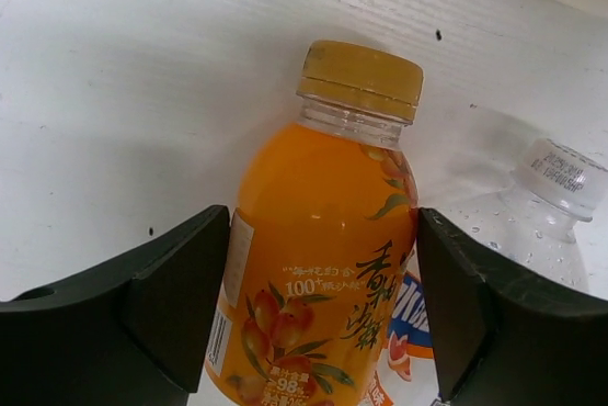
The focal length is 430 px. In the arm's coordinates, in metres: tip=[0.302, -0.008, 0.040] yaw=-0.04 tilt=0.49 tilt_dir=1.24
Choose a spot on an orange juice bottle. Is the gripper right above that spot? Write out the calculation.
Orange juice bottle: at (324, 225)
Going straight down, the gripper lands at: (321, 217)
Offset right in the image ≈ -0.002 m
Offset up in the image ≈ 0.013 m
Image right, in the arm's axes = (cos(yaw), sin(yaw)) = (cos(-0.04), sin(-0.04)) = (0.999, -0.040)
Image up, in the arm's axes = (-sin(yaw), cos(yaw)) = (0.040, 0.999)
Move = offset right · image right + offset up · image up = -0.002 · (0.999, -0.040) + 0.013 · (0.040, 0.999) = (-0.001, 0.013) m
Target = tip + move = (0.302, -0.008) + (-0.001, 0.013) = (0.301, 0.005) m
Length of the move = √((-0.001)² + 0.013²) = 0.013 m
Lined up (within 0.02 m)? 0.013 < 0.02, so yes
